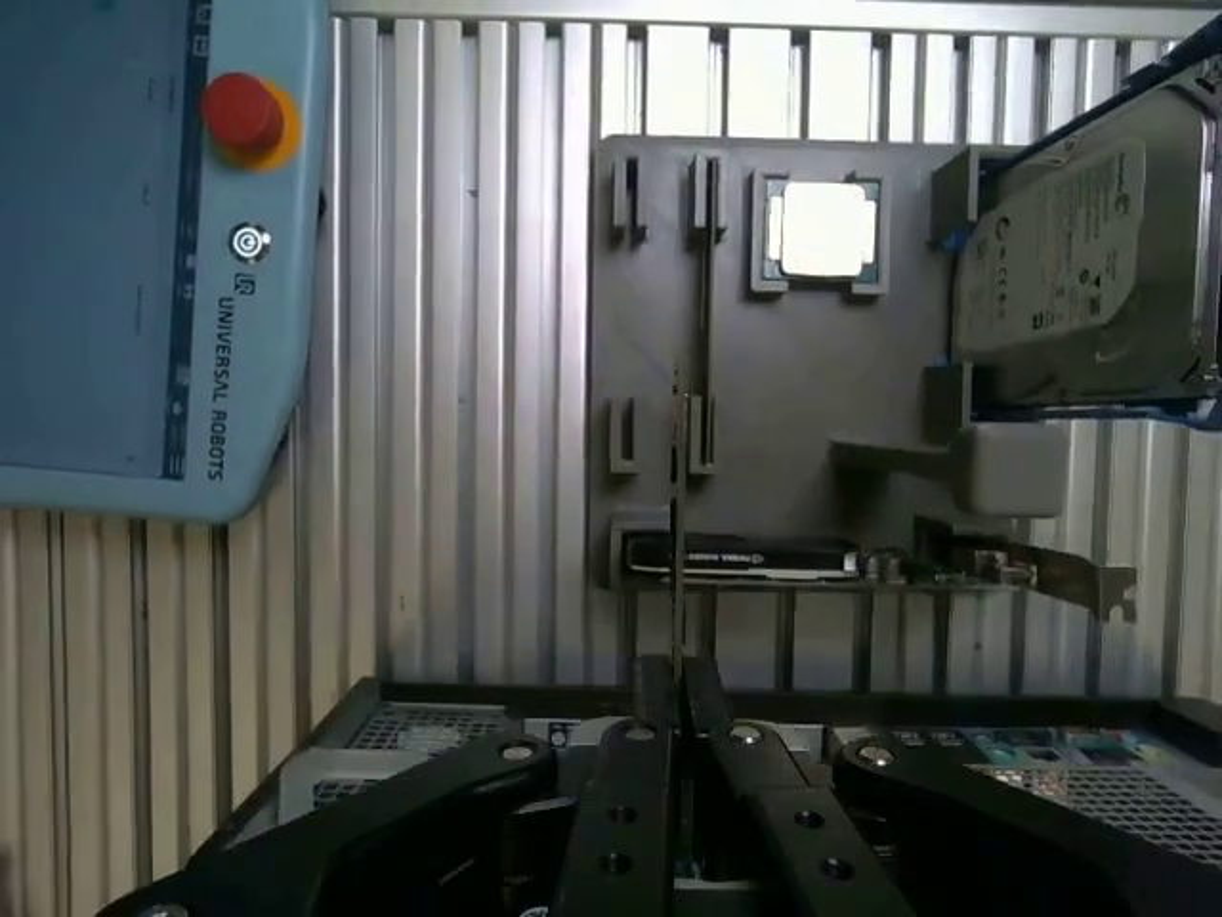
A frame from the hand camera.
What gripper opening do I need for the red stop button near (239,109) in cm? Roughly 3.1 cm.
